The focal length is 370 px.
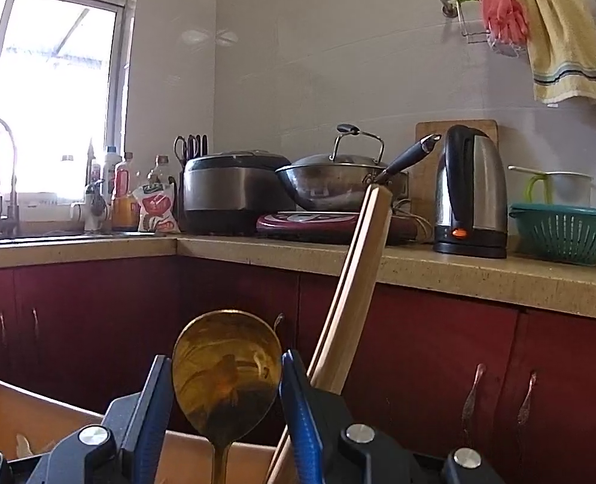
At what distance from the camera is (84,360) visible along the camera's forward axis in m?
0.63

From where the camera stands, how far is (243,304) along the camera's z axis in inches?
27.45

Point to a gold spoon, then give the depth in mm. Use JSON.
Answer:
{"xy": [227, 374], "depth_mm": 108}

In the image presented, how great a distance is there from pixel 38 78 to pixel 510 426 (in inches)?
66.25

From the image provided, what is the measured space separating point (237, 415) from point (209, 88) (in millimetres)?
1721

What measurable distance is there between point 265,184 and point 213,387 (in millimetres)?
879

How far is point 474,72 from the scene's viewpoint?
2.962 ft

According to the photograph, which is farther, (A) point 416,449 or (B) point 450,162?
(B) point 450,162

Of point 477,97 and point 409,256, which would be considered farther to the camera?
point 477,97

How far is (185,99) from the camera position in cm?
149.3

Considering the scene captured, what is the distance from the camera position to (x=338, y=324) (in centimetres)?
11.8

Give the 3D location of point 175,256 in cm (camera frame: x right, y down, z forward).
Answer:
(-28.3, 3.2, 81.7)

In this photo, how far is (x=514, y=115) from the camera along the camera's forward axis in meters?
0.85

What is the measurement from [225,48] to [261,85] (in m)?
0.35

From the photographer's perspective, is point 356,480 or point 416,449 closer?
point 356,480

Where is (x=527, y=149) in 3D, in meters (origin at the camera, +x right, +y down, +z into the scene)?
(0.635, -0.257, 0.832)

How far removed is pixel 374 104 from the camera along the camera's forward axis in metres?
1.12

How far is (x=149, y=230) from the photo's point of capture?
1.00 m
